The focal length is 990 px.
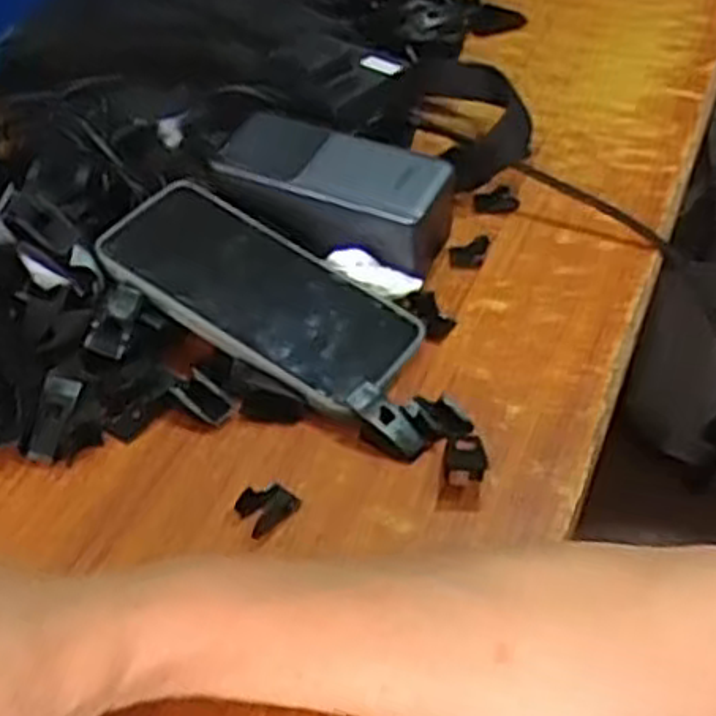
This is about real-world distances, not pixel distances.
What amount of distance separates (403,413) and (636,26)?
469 mm

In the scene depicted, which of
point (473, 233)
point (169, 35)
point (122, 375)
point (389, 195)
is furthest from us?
point (169, 35)

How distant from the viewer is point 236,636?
1.059ft

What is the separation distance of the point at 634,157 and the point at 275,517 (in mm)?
369

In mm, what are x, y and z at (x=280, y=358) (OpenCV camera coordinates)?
(-38, 0, 480)

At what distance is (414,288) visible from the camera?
1.749 feet

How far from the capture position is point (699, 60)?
759 mm

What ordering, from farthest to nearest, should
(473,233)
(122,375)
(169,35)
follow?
(169,35) > (473,233) > (122,375)

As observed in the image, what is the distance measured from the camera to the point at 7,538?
0.43m

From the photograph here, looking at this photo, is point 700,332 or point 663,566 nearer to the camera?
point 663,566

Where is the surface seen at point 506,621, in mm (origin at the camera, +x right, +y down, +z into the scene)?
(49, 89, 334)

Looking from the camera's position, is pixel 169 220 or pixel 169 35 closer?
pixel 169 220

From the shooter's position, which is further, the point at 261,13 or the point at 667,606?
the point at 261,13

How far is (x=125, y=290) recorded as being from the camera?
49.4cm

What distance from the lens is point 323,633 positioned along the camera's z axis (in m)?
0.33

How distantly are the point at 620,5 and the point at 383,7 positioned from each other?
0.650 ft

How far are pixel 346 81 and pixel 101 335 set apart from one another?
247 millimetres

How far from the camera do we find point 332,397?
0.47m

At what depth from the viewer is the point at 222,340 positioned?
486mm

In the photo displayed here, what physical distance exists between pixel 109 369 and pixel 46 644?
191 millimetres

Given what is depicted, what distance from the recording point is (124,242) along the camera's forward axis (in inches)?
20.11

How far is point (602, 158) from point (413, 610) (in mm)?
410

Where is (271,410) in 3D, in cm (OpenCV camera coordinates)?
(-4.2, 2.5, 47.3)
